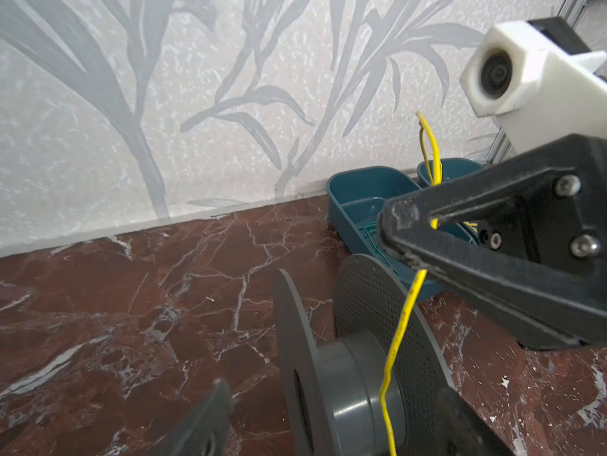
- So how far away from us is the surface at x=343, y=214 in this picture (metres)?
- About 0.429 m from the camera.
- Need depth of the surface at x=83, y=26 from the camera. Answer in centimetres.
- 35.5 cm.
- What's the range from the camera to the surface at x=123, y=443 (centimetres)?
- I'd say 28.2 cm.
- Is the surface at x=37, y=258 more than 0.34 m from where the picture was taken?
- Yes
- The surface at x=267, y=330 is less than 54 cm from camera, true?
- Yes
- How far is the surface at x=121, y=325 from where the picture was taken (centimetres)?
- It's roughly 36.5 cm from the lens.
